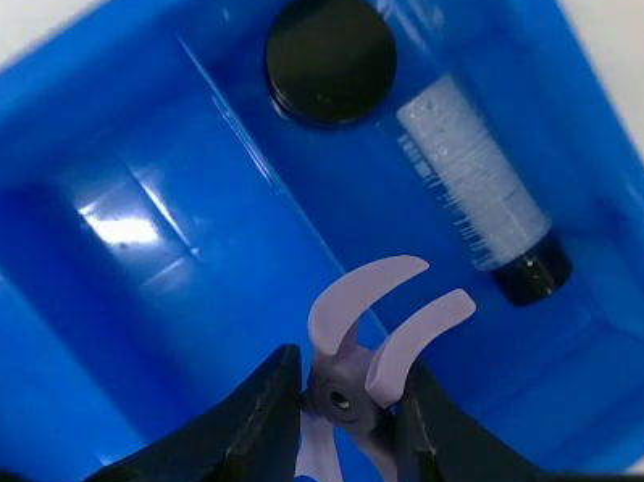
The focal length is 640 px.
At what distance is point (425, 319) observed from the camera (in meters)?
0.132

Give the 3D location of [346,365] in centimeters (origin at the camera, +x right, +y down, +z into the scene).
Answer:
(0.5, 2.6, 13.2)

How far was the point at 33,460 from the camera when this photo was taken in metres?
0.254

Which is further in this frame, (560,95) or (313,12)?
(313,12)

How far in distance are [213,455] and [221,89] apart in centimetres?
18.1

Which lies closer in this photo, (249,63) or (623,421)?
(623,421)

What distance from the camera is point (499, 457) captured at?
3.16 inches

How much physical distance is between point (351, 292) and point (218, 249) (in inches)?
5.00

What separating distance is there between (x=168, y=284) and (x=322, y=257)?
6.1 centimetres

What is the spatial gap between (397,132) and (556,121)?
57mm

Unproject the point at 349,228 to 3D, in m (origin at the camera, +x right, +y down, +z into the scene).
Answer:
(0.011, -0.005, 0.256)

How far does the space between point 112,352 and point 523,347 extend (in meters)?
0.165

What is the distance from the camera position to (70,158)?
237mm

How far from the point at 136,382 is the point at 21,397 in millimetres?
56

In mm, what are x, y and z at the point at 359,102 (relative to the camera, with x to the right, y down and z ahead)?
(13, -47, 219)

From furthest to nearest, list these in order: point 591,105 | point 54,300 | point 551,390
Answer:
point 551,390
point 54,300
point 591,105

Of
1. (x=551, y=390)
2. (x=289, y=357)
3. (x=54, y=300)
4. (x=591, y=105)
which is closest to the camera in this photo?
(x=289, y=357)

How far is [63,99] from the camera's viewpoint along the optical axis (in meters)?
0.179

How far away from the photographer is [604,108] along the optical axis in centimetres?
18.0

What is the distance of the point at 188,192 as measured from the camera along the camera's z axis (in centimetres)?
24.9

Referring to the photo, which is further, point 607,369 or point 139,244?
point 139,244

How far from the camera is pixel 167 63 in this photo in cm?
20.9

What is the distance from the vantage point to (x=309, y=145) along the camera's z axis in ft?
0.824
